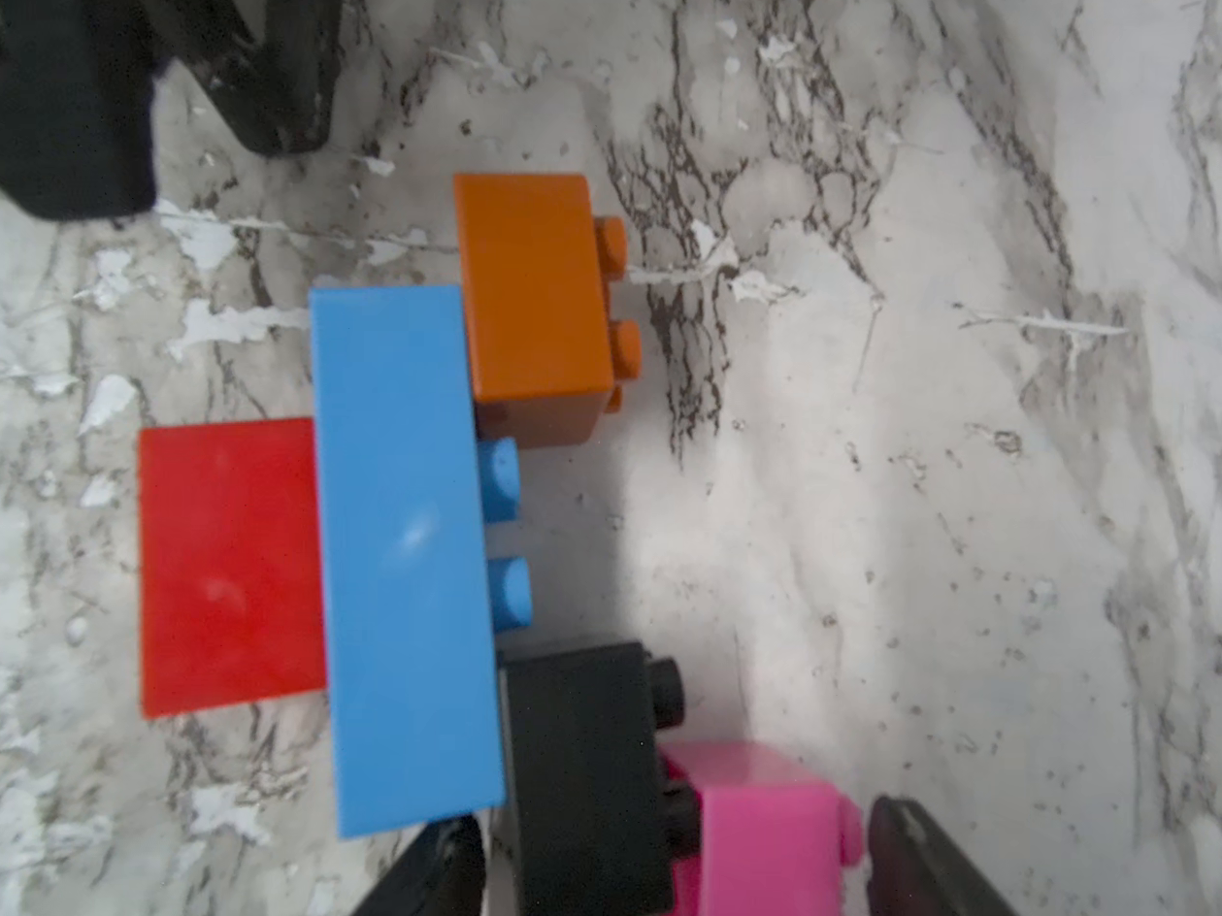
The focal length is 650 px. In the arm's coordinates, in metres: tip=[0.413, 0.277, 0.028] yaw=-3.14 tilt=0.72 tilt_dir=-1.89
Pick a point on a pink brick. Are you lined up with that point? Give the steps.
Pink brick: at (764, 885)
Spot straight below the gripper: (666, 846)
Error right in the picture ≈ 0.008 m
Error up in the picture ≈ 0.001 m
Picture right, in the arm's axes = (cos(yaw), sin(yaw)) = (cos(-3.14), sin(-3.14)) = (-1.000, -0.002)
Picture up, in the arm's axes = (-sin(yaw), cos(yaw)) = (0.002, -1.000)
Move = error right · picture right + error up · picture up = 0.008 · (-1.000, -0.002) + 0.001 · (0.002, -1.000) = (-0.008, -0.001) m
Goal = tip + move = (0.413, 0.277) + (-0.008, -0.001) = (0.405, 0.276) m
Distance to move = √((-0.008)² + (-0.001)²) = 0.008 m
Lined up (within 0.02 m)? 0.008 < 0.02, so yes
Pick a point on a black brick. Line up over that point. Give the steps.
Black brick: at (583, 781)
Spot straight below the gripper: (666, 846)
Error right in the picture ≈ -0.014 m
Error up in the picture ≈ 0.012 m
Picture right, in the arm's axes = (cos(yaw), sin(yaw)) = (cos(-3.14), sin(-3.14)) = (-1.000, -0.002)
Picture up, in the arm's axes = (-sin(yaw), cos(yaw)) = (0.002, -1.000)
Move = error right · picture right + error up · picture up = -0.014 · (-1.000, -0.002) + 0.012 · (0.002, -1.000) = (0.014, -0.012) m
Goal = tip + move = (0.413, 0.277) + (0.014, -0.012) = (0.427, 0.265) m
Distance to move = √(0.014² + (-0.012)²) = 0.018 m
Already lined up (within 0.02 m)? 0.018 < 0.02, so yes
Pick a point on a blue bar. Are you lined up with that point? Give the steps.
Blue bar: at (399, 551)
Spot straight below the gripper: (666, 846)
Error right in the picture ≈ -0.038 m
Error up in the picture ≈ 0.037 m
Picture right, in the arm's axes = (cos(yaw), sin(yaw)) = (cos(-3.14), sin(-3.14)) = (-1.000, -0.002)
Picture up, in the arm's axes = (-sin(yaw), cos(yaw)) = (0.002, -1.000)
Move = error right · picture right + error up · picture up = -0.038 · (-1.000, -0.002) + 0.037 · (0.002, -1.000) = (0.038, -0.037) m
Goal = tip + move = (0.413, 0.277) + (0.038, -0.037) = (0.451, 0.240) m
Distance to move = √(0.038² + (-0.037)²) = 0.053 m
Lined up (within 0.02 m)? 0.053 ≥ 0.02, so no
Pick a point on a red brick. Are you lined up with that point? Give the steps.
Red brick: at (226, 563)
Spot straight below the gripper: (666, 846)
Error right in the picture ≈ -0.057 m
Error up in the picture ≈ 0.036 m
Picture right, in the arm's axes = (cos(yaw), sin(yaw)) = (cos(-3.14), sin(-3.14)) = (-1.000, -0.002)
Picture up, in the arm's axes = (-sin(yaw), cos(yaw)) = (0.002, -1.000)
Move = error right · picture right + error up · picture up = -0.057 · (-1.000, -0.002) + 0.036 · (0.002, -1.000) = (0.057, -0.036) m
Goal = tip + move = (0.413, 0.277) + (0.057, -0.036) = (0.470, 0.241) m
Distance to move = √(0.057² + (-0.036)²) = 0.067 m
Lined up (within 0.02 m)? 0.067 ≥ 0.02, so no
